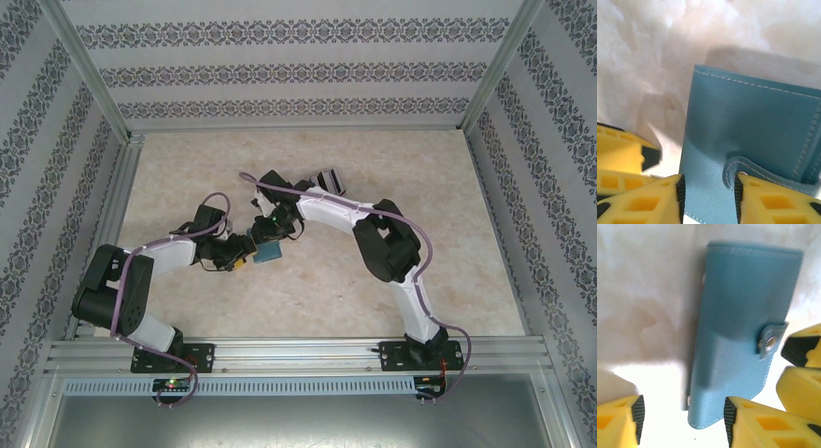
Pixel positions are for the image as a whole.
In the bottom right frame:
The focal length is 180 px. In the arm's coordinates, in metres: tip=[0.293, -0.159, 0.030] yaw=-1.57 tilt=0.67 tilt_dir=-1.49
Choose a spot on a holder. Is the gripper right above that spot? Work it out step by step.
Holder: at (742, 331)
Spot straight below the gripper: (666, 388)
Offset right in the picture ≈ 0.031 m
Offset up in the picture ≈ 0.035 m
Picture right, in the arm's axes = (cos(yaw), sin(yaw)) = (cos(-1.57), sin(-1.57)) = (0.001, -1.000)
Picture up, in the arm's axes = (-sin(yaw), cos(yaw)) = (1.000, 0.001)
Move = offset right * picture right + offset up * picture up = 0.031 * (0.001, -1.000) + 0.035 * (1.000, 0.001) = (0.035, -0.031) m
New position = tip + move = (0.293, -0.159) + (0.035, -0.031) = (0.328, -0.190) m
Distance to move = sqrt(0.035^2 + (-0.031)^2) = 0.047 m
Lined up (within 0.02 m)? 0.047 >= 0.02, so no
